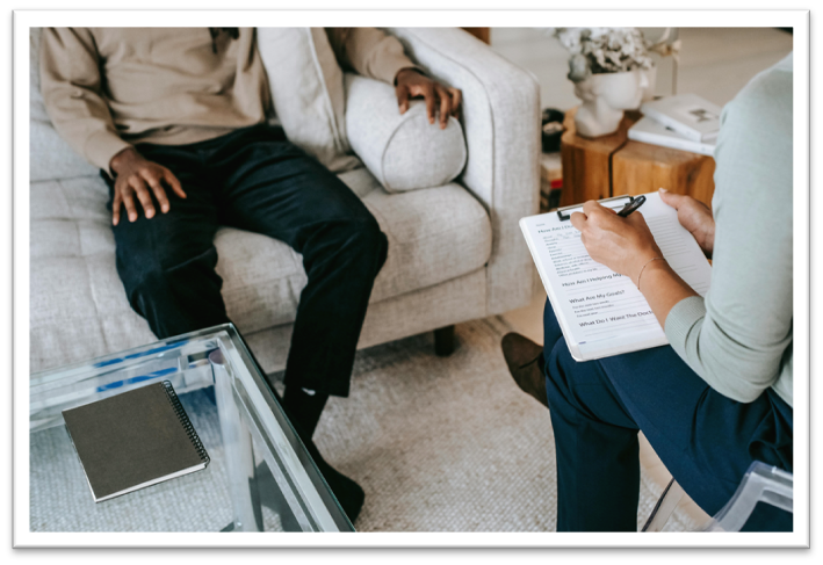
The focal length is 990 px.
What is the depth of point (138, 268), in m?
1.850
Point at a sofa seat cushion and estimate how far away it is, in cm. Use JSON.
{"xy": [243, 262], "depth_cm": 195.5}
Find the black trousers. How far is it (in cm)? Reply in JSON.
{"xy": [271, 210], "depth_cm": 203.0}
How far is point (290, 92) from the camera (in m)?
2.252
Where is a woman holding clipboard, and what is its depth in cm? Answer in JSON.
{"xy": [705, 337], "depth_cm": 128.4}
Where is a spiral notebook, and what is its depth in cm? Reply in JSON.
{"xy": [134, 440], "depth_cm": 147.7}
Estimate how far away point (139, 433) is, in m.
1.487
